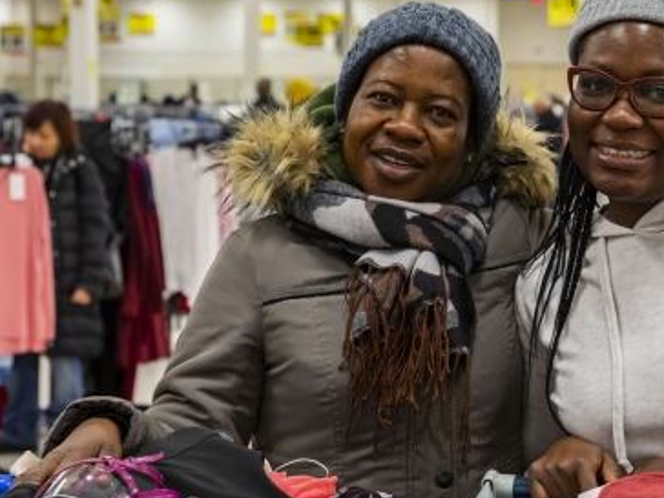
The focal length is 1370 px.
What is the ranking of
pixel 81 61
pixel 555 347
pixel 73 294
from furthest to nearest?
pixel 81 61, pixel 73 294, pixel 555 347

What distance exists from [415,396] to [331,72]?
25169mm

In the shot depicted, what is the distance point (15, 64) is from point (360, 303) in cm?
2609

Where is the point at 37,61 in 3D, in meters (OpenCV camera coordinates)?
(-5.65, -3.60, 26.57)

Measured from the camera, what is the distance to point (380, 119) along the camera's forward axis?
2.07m

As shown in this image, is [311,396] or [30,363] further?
[30,363]

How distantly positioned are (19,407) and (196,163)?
165 cm

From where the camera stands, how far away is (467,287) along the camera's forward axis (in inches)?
81.1

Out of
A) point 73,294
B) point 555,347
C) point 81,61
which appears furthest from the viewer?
point 81,61

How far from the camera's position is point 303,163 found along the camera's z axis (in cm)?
212

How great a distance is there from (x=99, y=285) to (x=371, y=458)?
4.57m

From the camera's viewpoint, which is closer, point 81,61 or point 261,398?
point 261,398

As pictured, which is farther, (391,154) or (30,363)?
(30,363)

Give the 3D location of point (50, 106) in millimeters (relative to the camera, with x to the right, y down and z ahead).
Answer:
(-1340, -676, 6576)

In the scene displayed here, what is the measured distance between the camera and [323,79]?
87.8 ft

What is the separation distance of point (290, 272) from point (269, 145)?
0.21m

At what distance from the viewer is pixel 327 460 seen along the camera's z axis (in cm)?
206

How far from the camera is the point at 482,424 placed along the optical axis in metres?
2.04

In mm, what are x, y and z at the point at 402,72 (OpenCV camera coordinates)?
(106, -266, 2073)

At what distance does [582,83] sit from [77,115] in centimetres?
661

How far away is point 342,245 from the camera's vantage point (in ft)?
6.85

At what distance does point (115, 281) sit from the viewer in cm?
667

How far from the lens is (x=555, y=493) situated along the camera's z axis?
5.42 ft
